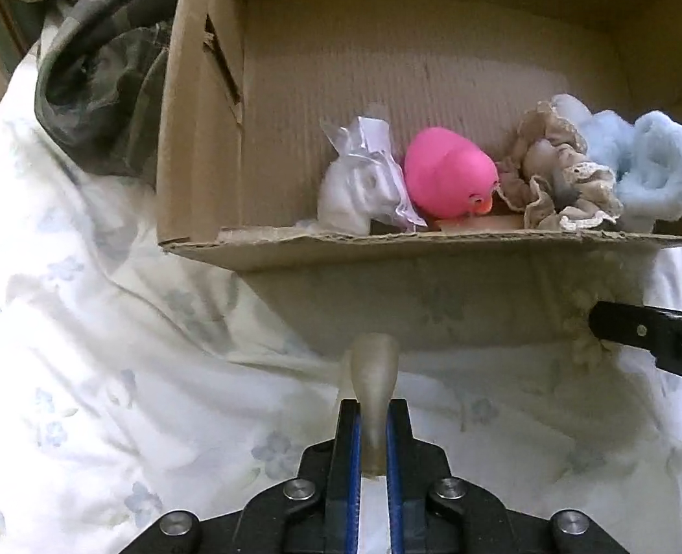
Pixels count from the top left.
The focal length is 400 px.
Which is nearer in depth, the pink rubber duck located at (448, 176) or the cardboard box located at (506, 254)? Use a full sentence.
Between the pink rubber duck located at (448, 176) and the cardboard box located at (506, 254), the one closer to the camera is the pink rubber duck.
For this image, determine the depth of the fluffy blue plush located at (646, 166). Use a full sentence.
The distance from the camera to the fluffy blue plush located at (646, 166) is 144 mm.
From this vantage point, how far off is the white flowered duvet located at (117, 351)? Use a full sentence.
From the lens, the white flowered duvet located at (117, 351) is about 161 mm away.
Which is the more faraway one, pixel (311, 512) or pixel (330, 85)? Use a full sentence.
When pixel (311, 512) and pixel (330, 85) are compared by camera distance, the farther is pixel (330, 85).
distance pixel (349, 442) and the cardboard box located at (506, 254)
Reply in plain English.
Straight-line distance, pixel (349, 442) to the cardboard box located at (506, 254): 151 mm.
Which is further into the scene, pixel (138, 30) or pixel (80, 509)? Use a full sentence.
Of pixel (138, 30) and pixel (80, 509), the one farther from the camera is pixel (138, 30).
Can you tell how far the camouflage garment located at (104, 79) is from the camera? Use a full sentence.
The camouflage garment located at (104, 79) appears at a camera distance of 188 mm.
